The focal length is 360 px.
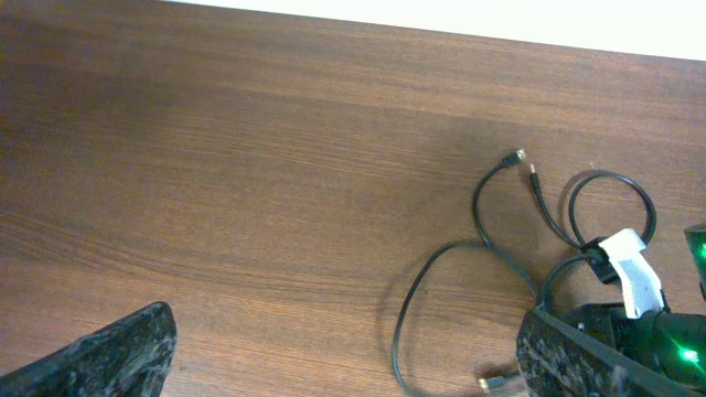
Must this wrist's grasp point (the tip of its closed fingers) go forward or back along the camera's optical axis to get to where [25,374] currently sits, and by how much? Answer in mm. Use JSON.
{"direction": "back", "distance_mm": 36}

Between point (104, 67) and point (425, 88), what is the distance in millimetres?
476

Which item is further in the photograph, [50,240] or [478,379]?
[50,240]

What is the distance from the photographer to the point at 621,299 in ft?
1.375

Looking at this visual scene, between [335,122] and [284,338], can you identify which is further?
[335,122]

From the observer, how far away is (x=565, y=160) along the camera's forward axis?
1.568ft

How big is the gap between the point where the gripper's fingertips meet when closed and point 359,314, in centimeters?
33.4

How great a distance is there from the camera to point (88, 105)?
507mm

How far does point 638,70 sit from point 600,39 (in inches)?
2.86

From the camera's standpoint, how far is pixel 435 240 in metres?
0.443

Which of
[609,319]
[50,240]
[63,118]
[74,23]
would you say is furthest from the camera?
[74,23]

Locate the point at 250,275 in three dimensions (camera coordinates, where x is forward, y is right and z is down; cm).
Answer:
(42.8, -12.3, 9.1)

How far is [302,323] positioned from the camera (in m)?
0.410

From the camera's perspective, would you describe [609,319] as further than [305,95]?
No

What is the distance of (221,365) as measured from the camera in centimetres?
39.5

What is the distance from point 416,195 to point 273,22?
0.352 metres

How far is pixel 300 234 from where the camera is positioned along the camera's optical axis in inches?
17.52

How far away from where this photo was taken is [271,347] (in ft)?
1.318

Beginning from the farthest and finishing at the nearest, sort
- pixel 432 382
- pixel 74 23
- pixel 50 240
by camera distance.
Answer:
pixel 74 23 > pixel 50 240 > pixel 432 382

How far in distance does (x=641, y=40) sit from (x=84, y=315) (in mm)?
825

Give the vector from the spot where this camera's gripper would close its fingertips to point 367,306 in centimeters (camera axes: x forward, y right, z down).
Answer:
(32.2, 1.7, 9.1)

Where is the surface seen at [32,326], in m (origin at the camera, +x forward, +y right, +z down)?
(0.409, -0.370, 0.147)

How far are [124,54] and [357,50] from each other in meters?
0.354

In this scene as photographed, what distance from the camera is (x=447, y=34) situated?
54.6cm

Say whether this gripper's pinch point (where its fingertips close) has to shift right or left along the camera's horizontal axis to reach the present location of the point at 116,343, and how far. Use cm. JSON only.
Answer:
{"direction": "left", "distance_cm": 4.6}

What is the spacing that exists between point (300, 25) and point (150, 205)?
343mm

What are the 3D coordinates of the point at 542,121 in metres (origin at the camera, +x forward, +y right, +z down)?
(0.497, 0.263, -0.108)
